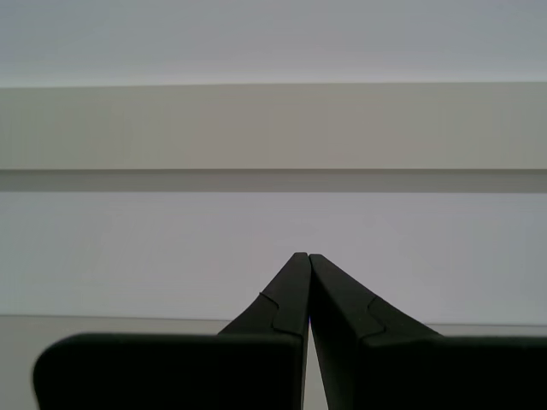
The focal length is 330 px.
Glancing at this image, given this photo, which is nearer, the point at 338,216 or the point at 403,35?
the point at 403,35

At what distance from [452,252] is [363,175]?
8.16 inches

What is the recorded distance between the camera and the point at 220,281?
0.591 m

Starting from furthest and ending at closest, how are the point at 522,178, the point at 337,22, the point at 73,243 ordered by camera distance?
the point at 73,243
the point at 522,178
the point at 337,22

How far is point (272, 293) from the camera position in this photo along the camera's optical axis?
7.6 cm

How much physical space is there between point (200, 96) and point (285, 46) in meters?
0.132

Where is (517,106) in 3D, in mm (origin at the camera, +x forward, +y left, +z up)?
(441, -321, 135)

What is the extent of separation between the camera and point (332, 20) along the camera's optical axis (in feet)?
1.417

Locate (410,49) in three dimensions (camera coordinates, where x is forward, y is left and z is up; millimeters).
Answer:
(438, -176, 210)

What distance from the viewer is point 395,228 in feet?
1.784

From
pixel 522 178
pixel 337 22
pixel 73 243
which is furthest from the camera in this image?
pixel 73 243

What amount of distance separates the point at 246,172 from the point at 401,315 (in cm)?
47.3

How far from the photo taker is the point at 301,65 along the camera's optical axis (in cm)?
45.1

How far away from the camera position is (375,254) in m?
0.562

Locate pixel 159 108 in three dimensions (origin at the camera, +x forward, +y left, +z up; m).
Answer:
(0.455, 0.165, 0.135)

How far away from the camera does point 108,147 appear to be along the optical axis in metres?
0.478

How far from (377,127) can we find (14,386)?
0.630 m

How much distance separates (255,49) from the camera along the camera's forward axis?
1.466 ft

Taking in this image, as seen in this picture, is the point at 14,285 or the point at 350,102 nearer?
the point at 350,102

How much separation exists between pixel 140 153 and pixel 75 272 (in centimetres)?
28.6

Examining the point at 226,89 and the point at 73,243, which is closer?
the point at 226,89

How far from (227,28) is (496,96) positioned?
1.213 ft

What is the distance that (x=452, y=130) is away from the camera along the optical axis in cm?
45.2
